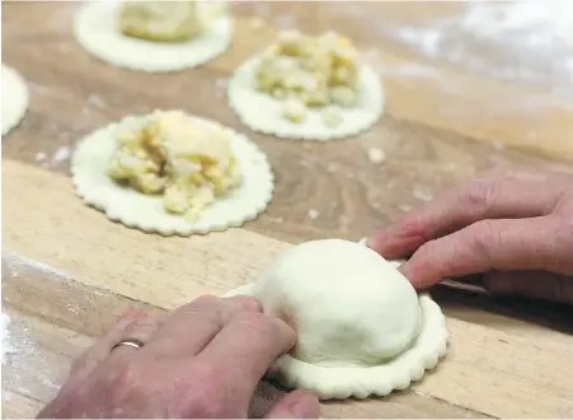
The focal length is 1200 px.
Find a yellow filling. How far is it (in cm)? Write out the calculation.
Pixel: (177, 162)
Edges: (117, 149), (239, 176)
Apparent size = sqrt((239 - 117)**2 + (176 - 149)**2) = 125 px
Physical size ~ 6.1 cm
Distance = focal length * physical size / apparent size = 1200 * 6.1 / 125 = 58.6 cm
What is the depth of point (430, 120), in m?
0.682
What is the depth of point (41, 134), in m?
0.637
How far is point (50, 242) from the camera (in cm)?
56.3
